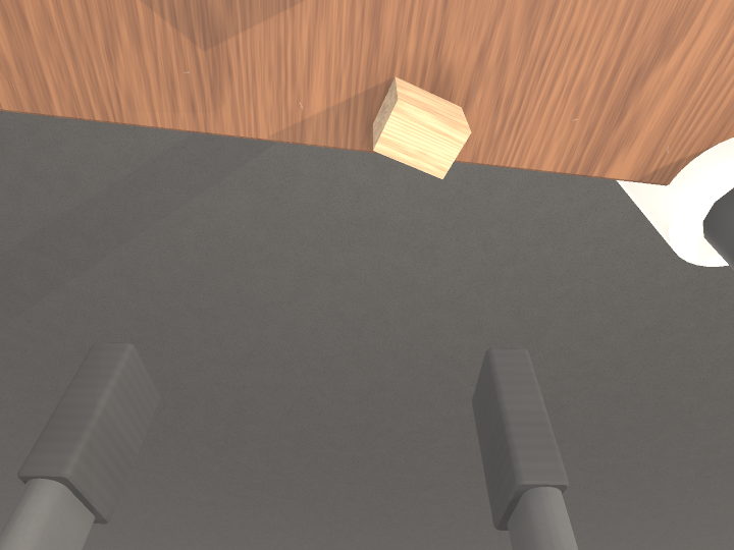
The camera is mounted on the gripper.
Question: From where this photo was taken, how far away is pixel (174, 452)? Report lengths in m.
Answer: Roughly 2.22 m.

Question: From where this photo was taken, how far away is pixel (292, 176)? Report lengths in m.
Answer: Roughly 1.27 m.

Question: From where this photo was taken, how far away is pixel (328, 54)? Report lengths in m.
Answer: Roughly 0.25 m.

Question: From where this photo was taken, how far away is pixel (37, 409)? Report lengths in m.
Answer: Roughly 1.99 m.

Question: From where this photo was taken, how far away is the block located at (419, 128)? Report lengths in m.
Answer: Roughly 0.24 m.

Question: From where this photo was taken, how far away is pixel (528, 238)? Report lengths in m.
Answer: Roughly 1.40 m.

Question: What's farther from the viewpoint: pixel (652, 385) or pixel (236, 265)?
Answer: Pixel (652, 385).

